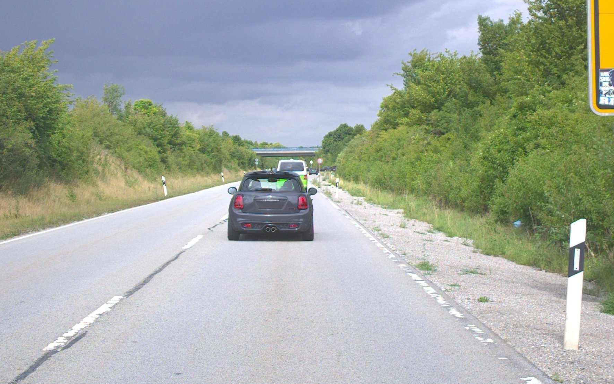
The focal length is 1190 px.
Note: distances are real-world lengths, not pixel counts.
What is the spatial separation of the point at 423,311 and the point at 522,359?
9.81ft

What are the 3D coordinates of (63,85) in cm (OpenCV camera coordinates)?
(-985, -429, 4809)

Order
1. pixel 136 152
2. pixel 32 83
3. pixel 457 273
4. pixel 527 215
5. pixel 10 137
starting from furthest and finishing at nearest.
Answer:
1. pixel 136 152
2. pixel 32 83
3. pixel 10 137
4. pixel 527 215
5. pixel 457 273

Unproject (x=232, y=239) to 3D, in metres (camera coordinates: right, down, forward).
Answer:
(-1.52, 0.96, 24.21)

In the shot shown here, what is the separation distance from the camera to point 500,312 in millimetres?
12566

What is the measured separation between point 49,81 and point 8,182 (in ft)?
33.6

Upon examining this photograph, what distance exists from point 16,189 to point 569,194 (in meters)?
23.4

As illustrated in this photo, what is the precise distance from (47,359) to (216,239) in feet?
48.9

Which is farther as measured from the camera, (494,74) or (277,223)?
(494,74)

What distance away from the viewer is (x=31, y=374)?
342 inches

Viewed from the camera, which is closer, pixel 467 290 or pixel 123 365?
pixel 123 365

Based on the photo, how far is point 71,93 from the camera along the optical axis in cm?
4959

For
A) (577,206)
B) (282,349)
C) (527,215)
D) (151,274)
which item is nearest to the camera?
(282,349)

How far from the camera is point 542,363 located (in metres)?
9.36

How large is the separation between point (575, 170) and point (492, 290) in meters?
7.68

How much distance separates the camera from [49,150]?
155 ft

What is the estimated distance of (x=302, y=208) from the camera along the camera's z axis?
22678 mm

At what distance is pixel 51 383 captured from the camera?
27.0 ft

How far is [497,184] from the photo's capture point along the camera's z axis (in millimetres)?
33539

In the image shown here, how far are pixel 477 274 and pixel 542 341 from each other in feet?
24.0

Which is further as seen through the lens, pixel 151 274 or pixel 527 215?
pixel 527 215

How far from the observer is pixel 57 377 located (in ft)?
27.7

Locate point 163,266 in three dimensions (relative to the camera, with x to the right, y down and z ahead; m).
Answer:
(-2.13, 1.09, 17.65)
